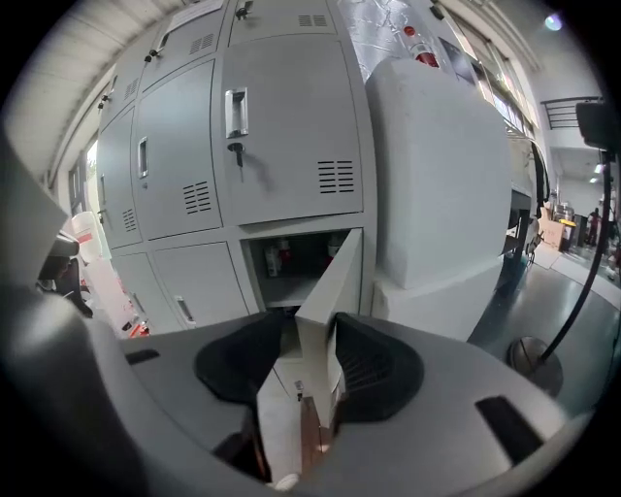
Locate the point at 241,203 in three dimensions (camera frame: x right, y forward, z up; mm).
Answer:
(-128, 255, 76)

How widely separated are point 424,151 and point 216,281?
1.707ft

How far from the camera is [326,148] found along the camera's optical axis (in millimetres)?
240

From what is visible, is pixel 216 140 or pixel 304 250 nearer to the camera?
pixel 216 140

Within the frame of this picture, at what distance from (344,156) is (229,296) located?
412mm

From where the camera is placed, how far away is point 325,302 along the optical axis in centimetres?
9.8

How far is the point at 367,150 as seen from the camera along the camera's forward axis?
245mm

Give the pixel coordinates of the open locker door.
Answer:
[334, 282]

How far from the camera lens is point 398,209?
10.47 inches

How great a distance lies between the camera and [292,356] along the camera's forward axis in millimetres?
443

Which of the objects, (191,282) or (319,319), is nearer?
(319,319)

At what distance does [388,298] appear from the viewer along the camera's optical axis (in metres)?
0.28

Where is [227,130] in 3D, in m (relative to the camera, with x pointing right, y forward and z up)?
(-0.153, 0.211, 0.212)

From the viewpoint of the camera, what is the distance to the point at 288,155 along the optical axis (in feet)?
0.78

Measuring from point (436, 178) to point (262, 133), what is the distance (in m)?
0.33

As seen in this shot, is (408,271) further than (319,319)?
Yes

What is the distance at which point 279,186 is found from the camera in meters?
0.25

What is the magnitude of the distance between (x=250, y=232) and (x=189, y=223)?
15.3cm
